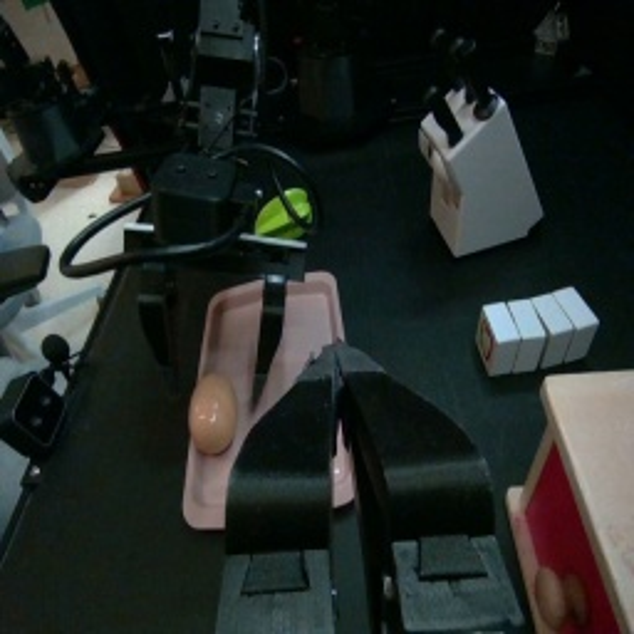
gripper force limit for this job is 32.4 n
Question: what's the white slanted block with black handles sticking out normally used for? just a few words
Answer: storing kitchen knives

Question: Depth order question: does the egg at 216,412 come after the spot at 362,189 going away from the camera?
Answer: nope

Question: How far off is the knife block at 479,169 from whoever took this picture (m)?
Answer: about 0.387 meters

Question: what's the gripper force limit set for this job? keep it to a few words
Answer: 32.4 n

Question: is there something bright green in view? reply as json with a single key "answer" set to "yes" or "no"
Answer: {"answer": "yes"}

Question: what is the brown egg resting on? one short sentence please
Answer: the egg is on the pink tray.

